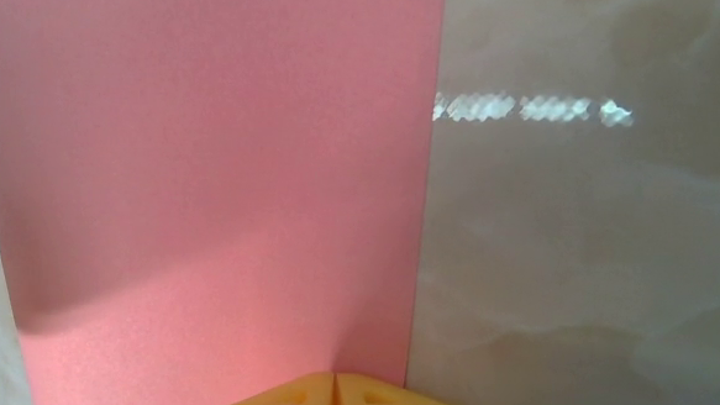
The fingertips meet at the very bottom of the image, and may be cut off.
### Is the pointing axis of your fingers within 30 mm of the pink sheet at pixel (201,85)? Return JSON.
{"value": false}

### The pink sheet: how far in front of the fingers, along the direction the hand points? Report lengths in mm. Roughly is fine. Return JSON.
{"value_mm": 28}

